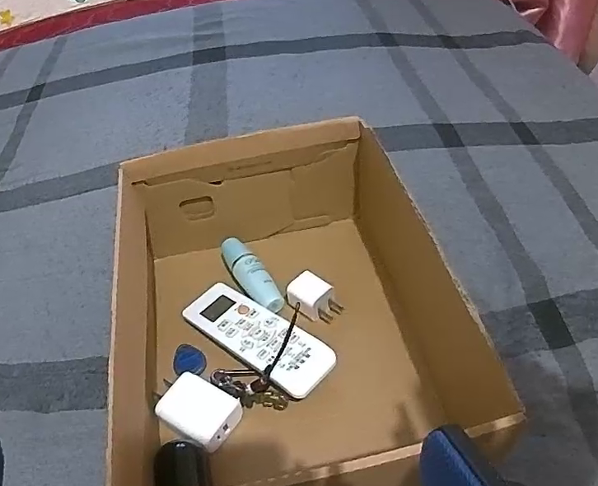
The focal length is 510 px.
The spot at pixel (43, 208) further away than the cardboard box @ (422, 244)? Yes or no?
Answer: yes
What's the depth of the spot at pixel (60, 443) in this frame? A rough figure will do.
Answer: 34 cm
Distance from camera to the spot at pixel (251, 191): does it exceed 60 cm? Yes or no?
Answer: no
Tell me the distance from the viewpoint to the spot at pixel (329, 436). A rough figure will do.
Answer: 35 cm
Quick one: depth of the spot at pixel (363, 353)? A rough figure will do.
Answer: 40 cm
